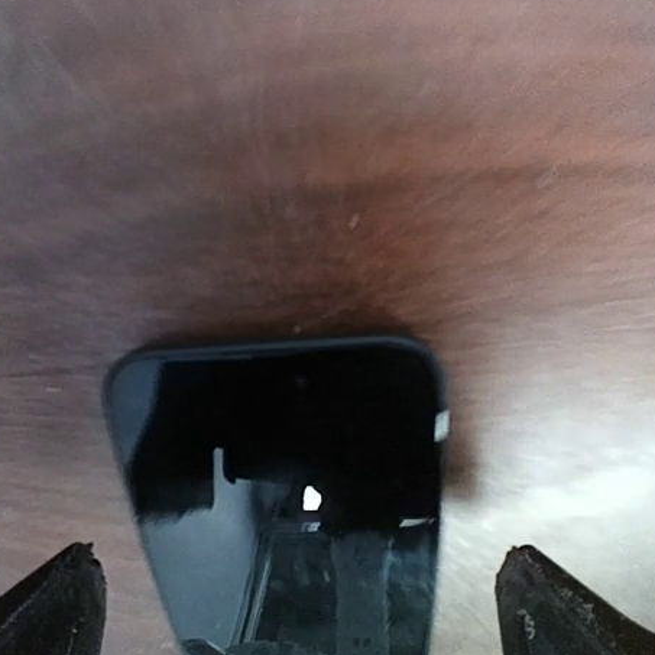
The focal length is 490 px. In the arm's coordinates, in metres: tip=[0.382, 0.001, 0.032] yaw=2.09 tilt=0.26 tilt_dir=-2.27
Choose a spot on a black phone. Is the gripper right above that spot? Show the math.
Black phone: at (284, 444)
Where the gripper would land: (307, 540)
Error right in the picture ≈ -0.005 m
Error up in the picture ≈ 0.025 m
Picture right, in the arm's axes = (cos(yaw), sin(yaw)) = (cos(2.09), sin(2.09)) = (-0.496, 0.868)
Picture up, in the arm's axes = (-sin(yaw), cos(yaw)) = (-0.868, -0.496)
Move = error right · picture right + error up · picture up = -0.005 · (-0.496, 0.868) + 0.025 · (-0.868, -0.496) = (-0.019, -0.017) m
New position = tip + move = (0.382, 0.001) + (-0.019, -0.017) = (0.363, -0.016) m
Length of the move = √((-0.019)² + (-0.017)²) = 0.025 m
Lined up (within 0.02 m)? 0.025 ≥ 0.02, so no
